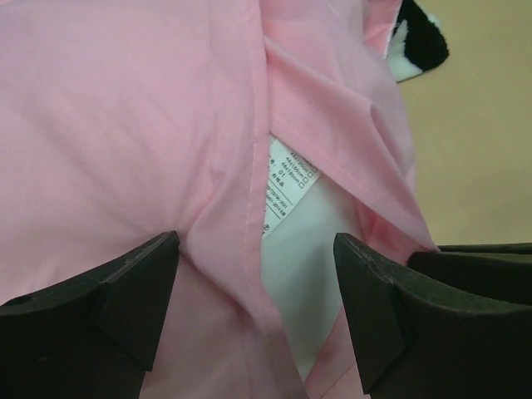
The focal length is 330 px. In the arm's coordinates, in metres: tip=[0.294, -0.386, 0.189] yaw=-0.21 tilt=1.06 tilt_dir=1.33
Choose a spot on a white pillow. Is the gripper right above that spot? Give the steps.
White pillow: pixel (312, 241)
Where the gripper would land: (255, 239)
Gap right in the image ≈ 0.028 m
Gap up in the image ≈ 0.000 m
Image right, in the arm's axes = (cos(yaw), sin(yaw)) = (cos(-0.21), sin(-0.21)) = (0.978, -0.208)
Image up, in the arm's axes = (-sin(yaw), cos(yaw)) = (0.208, 0.978)
Move = gap right × image right + gap up × image up = 0.028 × (0.978, -0.208) + 0.000 × (0.208, 0.978) = (0.027, -0.006) m
Goal = tip + move = (0.294, -0.386) + (0.027, -0.006) = (0.321, -0.392) m
Length of the move = √(0.027² + (-0.006)²) = 0.028 m
Lined up (within 0.02 m)? 0.028 ≥ 0.02, so no
